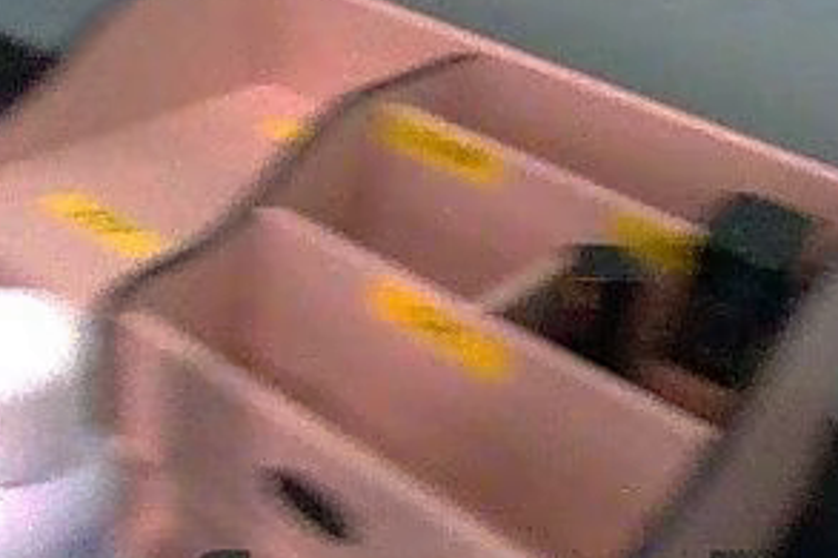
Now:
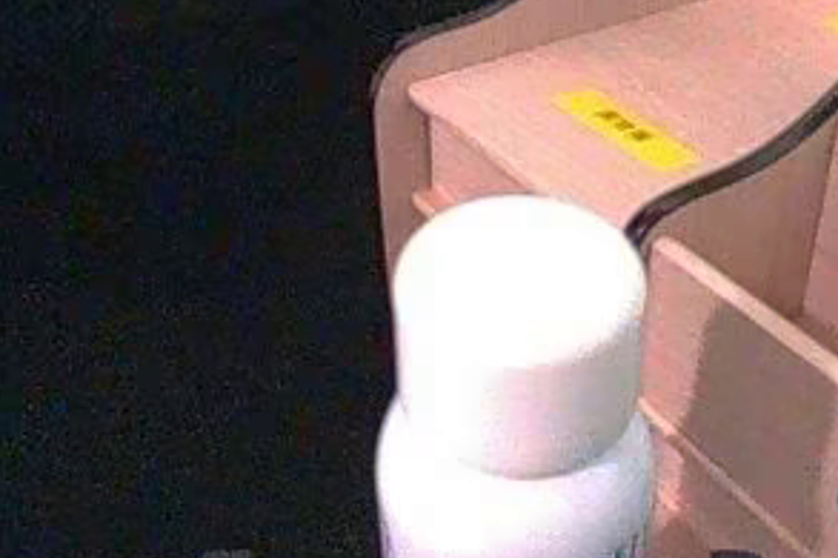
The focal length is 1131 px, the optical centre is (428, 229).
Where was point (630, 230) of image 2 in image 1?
[102, 304]
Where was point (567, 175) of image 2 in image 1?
[55, 264]
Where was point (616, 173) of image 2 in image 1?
[95, 260]
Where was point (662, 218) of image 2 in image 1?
[132, 293]
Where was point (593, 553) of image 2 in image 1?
[65, 532]
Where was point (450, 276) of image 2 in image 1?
out of view
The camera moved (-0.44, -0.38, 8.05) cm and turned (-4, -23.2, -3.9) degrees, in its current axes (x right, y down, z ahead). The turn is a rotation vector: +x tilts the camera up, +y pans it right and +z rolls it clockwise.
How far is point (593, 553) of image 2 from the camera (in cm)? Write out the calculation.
In image 1: (65, 532)
Lens distortion: small
With the camera's turn undone = (65, 532) rotated by (4, 23.2, 3.9) degrees = (521, 427)
Shift in y = 427 − 553 = -126 px
Pixels from centre = 427 − 229 = 198 px
Depth = (focal length × move down − pixels from centre × move ahead) / shift = (1131 × (-0.38) − 198 × 8.05) / (-126) = (-429.78 − 1593.9) / (-126) = -2023.68 / (-126) = 16.1 cm
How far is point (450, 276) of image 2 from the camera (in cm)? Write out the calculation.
In image 1: out of view, so can't triangulate
Depth ≈ 15.8 cm
